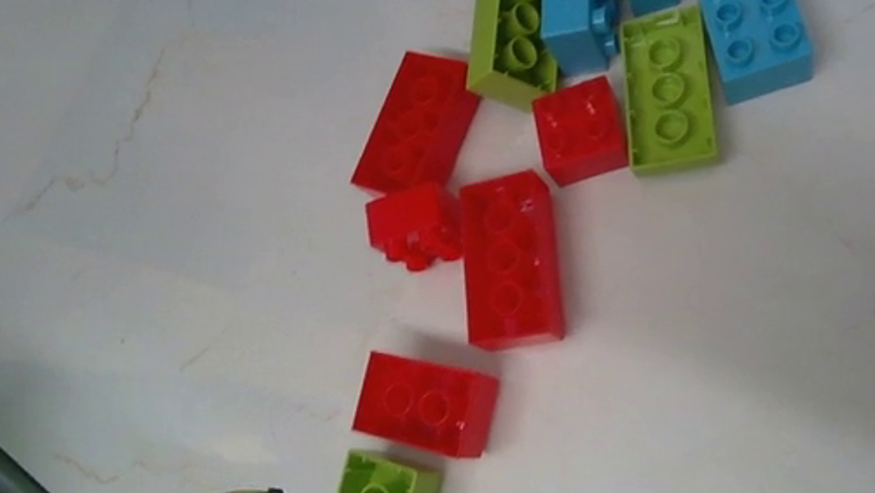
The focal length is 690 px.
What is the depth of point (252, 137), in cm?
35.0
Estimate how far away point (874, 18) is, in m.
0.25
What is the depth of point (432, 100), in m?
0.29
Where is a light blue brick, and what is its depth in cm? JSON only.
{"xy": [762, 46], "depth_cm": 24.3}
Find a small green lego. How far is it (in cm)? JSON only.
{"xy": [668, 104], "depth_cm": 25.9}
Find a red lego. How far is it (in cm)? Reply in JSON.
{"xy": [420, 130], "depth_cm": 28.7}
